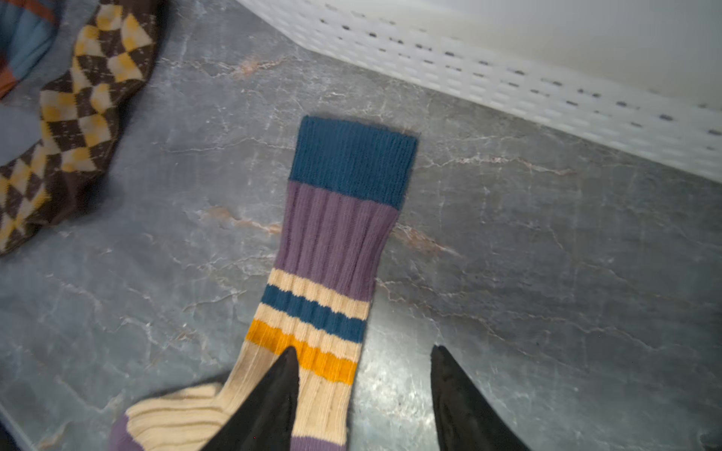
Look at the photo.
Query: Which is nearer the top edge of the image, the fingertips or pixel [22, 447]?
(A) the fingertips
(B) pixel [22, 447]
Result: (A)
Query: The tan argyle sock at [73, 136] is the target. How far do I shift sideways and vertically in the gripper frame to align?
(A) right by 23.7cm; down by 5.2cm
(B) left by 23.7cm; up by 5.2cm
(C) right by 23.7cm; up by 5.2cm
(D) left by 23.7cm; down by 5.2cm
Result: (B)
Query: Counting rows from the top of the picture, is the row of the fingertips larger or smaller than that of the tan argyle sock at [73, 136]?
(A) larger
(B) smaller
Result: (A)
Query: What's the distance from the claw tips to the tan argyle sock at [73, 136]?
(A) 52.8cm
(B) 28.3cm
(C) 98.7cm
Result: (B)
